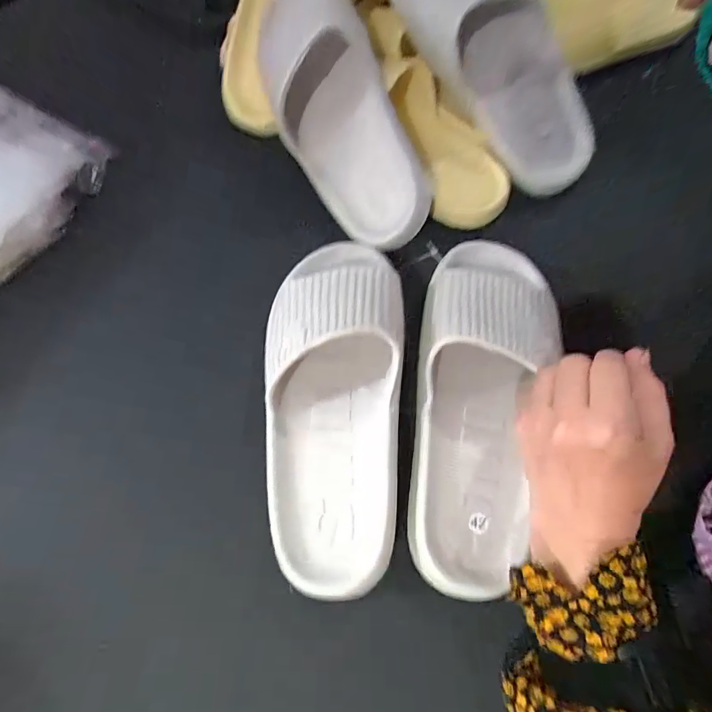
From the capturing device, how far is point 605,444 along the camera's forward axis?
224mm

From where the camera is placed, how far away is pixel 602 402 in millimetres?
237

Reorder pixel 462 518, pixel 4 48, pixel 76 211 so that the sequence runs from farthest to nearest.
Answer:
pixel 4 48 → pixel 76 211 → pixel 462 518

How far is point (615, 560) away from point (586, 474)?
0.054 m

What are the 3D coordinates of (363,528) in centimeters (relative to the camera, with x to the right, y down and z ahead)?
(0.5, 11.8, 28.9)

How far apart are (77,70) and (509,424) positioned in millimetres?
849

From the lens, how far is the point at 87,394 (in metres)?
0.462

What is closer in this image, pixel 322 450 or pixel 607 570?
pixel 607 570

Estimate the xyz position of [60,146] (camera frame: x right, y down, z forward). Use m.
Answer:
(-0.292, -0.206, 0.416)

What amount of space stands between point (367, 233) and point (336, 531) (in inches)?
9.78

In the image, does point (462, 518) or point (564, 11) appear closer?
point (462, 518)

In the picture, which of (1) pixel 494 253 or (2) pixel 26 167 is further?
(2) pixel 26 167

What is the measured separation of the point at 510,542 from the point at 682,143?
0.370m

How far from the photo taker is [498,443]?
31.6cm

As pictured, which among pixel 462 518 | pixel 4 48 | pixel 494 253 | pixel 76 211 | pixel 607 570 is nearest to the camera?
pixel 607 570

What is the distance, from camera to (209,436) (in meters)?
0.532

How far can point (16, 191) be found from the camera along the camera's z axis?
1.370 ft

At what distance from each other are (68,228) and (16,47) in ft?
1.744

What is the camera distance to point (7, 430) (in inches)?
16.52

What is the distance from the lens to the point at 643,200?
15.07 inches

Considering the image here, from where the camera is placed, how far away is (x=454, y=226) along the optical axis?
39.7 centimetres

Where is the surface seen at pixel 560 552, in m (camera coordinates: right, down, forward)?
(0.126, 0.121, 0.259)

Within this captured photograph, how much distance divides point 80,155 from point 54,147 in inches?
1.16
